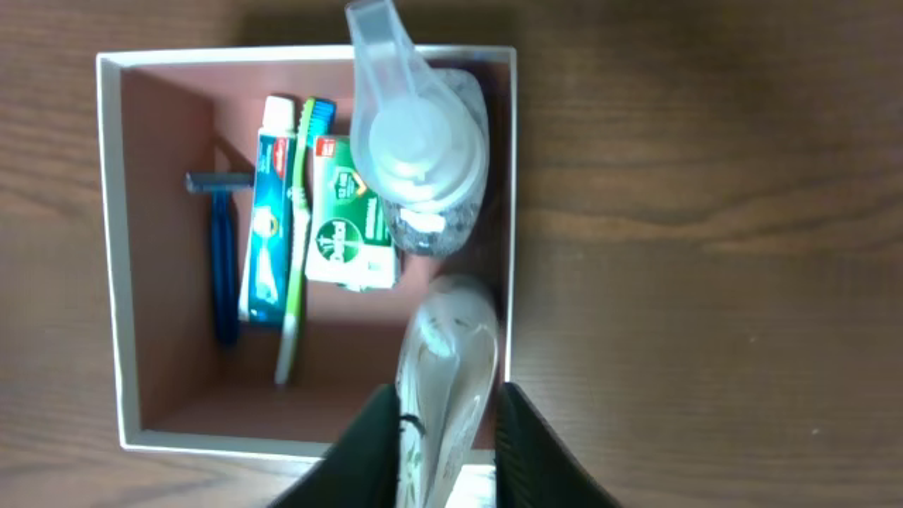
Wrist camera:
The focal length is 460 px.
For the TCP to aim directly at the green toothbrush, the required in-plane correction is 0.081 m to the left and 0.032 m up.
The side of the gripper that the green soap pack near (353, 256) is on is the left.
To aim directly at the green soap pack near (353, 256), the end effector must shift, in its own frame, down.
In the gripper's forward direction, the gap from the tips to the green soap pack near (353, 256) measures 0.173 m.
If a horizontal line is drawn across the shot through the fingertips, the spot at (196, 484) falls below it.
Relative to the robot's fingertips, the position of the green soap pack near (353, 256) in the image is higher.
